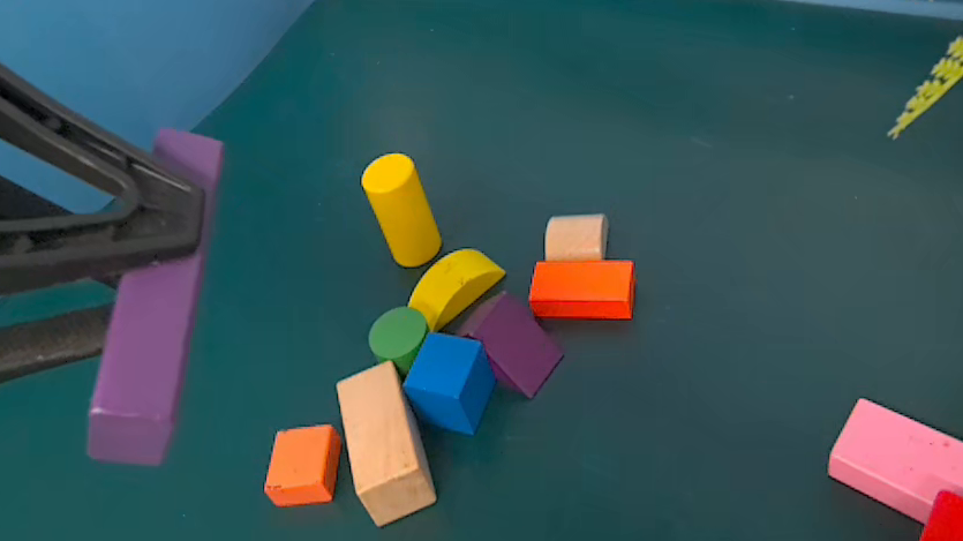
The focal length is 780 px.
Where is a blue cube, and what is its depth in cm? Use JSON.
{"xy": [446, 387], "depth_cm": 35.7}
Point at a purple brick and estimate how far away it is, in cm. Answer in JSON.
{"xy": [523, 352], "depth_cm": 37.8}
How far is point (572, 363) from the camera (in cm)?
38.4
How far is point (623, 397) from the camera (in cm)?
36.3
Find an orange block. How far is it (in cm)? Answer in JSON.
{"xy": [577, 285], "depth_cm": 39.9}
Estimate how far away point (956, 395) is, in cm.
31.8
